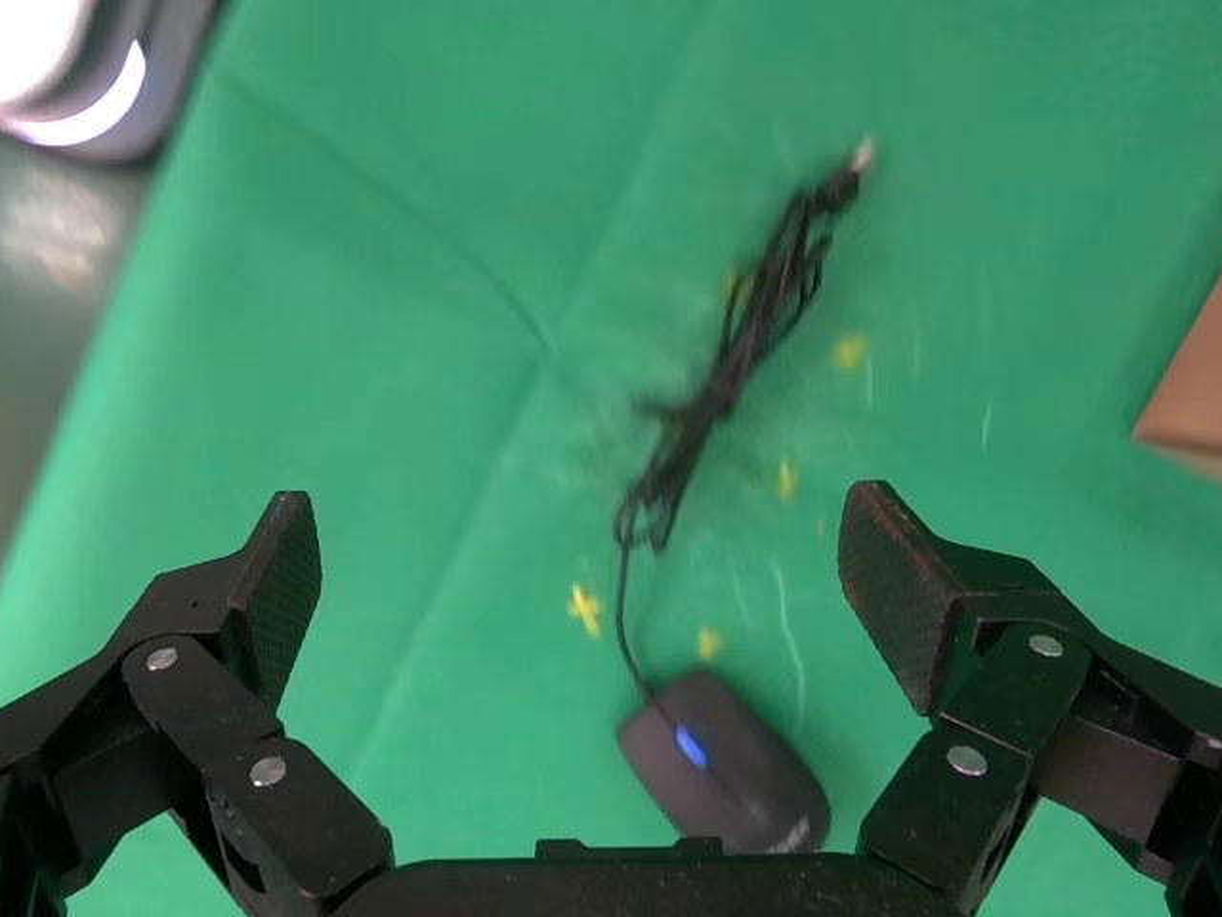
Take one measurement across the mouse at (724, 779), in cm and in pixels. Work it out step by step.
Real span ≈ 5.9 cm
Opposite edges: (675, 828), (775, 731)
Apparent span = sqrt((775 - 675)^2 + (828 - 731)^2) = 139 px
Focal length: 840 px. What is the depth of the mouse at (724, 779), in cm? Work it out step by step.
Distance = focal length * real span / apparent span = 840 * 5.9 / 139 = 35.7 cm
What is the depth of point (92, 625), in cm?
32.5
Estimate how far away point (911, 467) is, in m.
0.348
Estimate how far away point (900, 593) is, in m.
0.128
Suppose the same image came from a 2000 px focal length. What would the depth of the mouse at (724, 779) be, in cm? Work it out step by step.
Distance = focal length * real span / apparent span = 2000 * 5.9 / 139 = 84.9 cm
